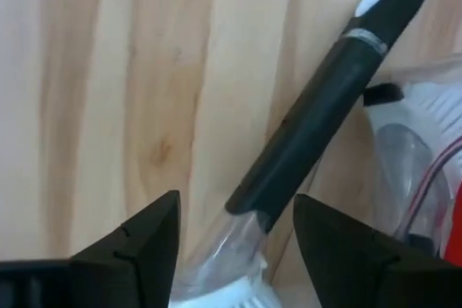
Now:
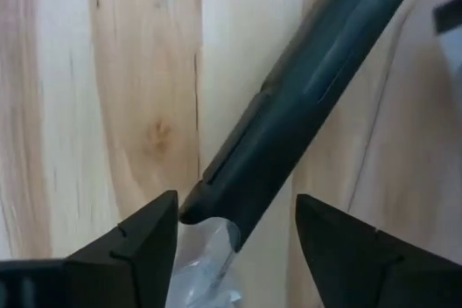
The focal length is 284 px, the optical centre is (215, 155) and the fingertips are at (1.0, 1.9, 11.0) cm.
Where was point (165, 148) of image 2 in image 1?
[165, 160]
